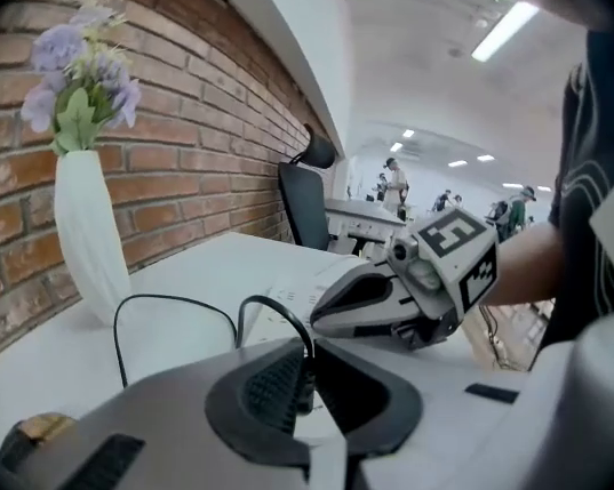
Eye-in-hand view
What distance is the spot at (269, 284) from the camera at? 30.0 centimetres
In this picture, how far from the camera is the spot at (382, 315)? 14.1 centimetres
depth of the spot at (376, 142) 351.1 centimetres
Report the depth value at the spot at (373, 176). 386.8 centimetres
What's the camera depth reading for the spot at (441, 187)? 345.7 centimetres
